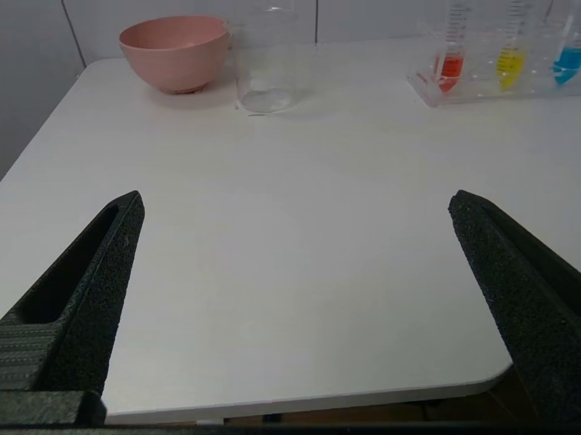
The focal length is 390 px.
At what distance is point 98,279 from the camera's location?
8.5 centimetres

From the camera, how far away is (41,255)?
0.317 m

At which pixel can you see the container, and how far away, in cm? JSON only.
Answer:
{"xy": [265, 57], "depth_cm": 47.9}

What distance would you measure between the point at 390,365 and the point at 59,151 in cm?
41.1

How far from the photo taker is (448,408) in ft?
0.781

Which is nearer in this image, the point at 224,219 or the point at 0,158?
the point at 224,219

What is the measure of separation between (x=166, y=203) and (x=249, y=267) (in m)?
0.114

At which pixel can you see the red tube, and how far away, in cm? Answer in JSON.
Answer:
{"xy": [451, 51], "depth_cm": 45.4}

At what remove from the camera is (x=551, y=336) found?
0.080 m

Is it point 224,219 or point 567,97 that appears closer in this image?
point 224,219

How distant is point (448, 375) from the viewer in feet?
0.793

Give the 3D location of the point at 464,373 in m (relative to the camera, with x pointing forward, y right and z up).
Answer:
(0.243, 0.105, -0.095)

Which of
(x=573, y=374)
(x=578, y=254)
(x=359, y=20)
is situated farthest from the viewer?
(x=359, y=20)

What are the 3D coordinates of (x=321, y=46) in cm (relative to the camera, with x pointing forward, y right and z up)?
(62.1, 4.8, 27.2)

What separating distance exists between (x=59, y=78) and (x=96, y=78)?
0.164 metres

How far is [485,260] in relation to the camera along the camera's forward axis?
0.105m

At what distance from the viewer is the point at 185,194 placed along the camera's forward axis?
37.1 centimetres

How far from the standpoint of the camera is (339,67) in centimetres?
56.4

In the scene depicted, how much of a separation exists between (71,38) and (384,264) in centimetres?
63.6
